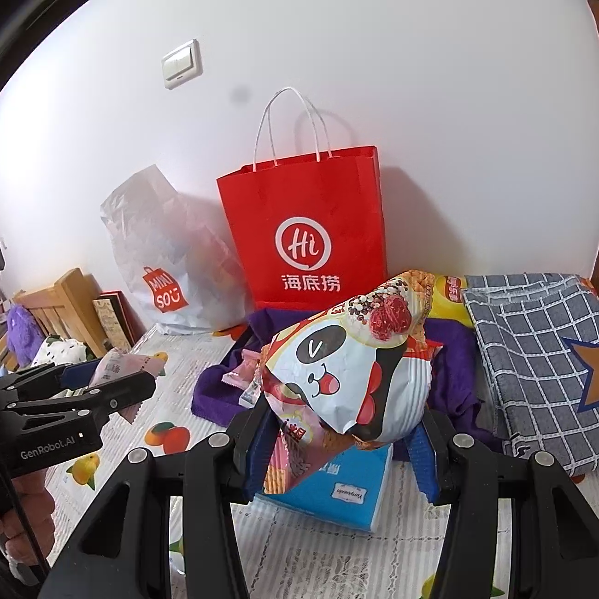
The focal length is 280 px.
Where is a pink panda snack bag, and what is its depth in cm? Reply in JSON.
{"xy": [344, 377], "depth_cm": 8.3}
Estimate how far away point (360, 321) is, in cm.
8.8
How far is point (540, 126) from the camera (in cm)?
30.2
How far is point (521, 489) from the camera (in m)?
0.057
